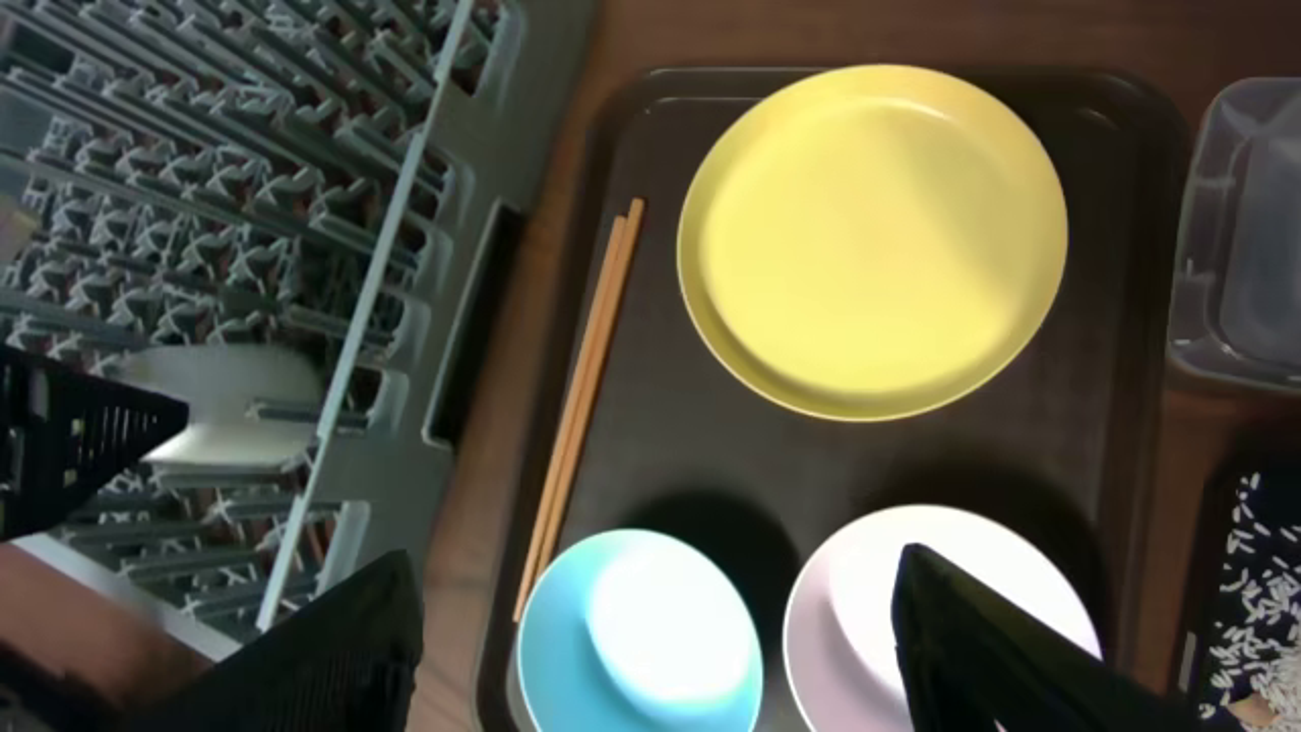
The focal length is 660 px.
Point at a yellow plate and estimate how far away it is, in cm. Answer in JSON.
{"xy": [875, 224], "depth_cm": 34.5}
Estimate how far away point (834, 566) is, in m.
0.30
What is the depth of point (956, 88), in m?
0.33
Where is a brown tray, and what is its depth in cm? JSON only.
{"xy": [734, 474], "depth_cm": 35.0}
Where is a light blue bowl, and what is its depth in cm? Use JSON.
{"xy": [580, 698], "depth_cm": 33.7}
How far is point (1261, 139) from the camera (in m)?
0.29
